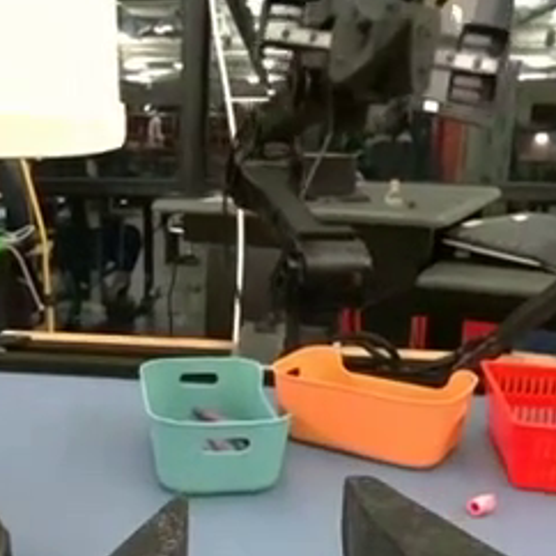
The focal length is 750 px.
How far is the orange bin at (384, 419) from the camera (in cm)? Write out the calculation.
Real size ≈ 14.7 cm
Edge pixels: (276, 390), (464, 424)
Apparent size = √((464 - 276)² + (424 - 390)²) = 191 px
Distance = focal length · real size / apparent size = 750 · 14.7 / 191 = 57.7 cm
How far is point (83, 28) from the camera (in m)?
0.30
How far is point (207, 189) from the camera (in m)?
1.22
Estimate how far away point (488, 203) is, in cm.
127.1
